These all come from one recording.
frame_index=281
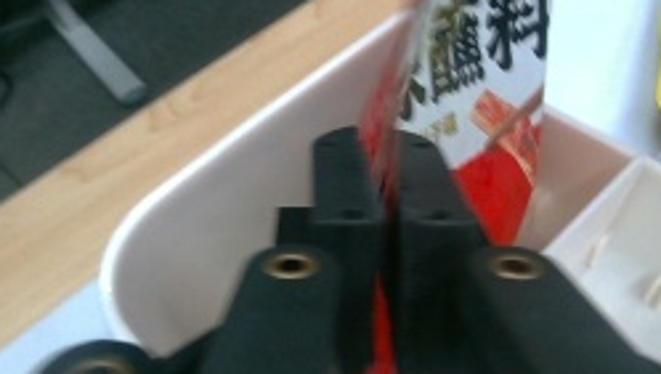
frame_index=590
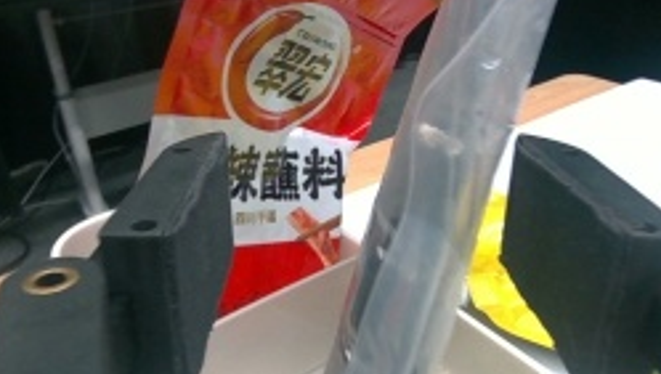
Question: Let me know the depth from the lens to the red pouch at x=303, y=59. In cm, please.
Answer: 27.3 cm

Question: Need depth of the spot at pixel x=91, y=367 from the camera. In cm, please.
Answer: 6.1 cm

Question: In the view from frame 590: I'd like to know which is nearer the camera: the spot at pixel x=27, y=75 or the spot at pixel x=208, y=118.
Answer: the spot at pixel x=208, y=118

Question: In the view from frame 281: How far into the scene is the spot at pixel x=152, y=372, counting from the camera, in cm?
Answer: 6.2 cm

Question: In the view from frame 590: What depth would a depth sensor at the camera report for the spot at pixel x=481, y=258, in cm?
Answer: 34.9 cm

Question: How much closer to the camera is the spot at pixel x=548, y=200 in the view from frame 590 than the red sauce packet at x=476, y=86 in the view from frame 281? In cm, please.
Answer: 7.0 cm

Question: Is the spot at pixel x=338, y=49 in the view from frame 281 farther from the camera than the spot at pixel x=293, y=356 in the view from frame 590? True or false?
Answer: true

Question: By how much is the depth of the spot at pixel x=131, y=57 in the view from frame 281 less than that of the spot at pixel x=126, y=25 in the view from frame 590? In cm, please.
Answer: 43.4 cm

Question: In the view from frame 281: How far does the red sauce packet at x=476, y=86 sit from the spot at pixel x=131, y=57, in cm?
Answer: 139.0 cm

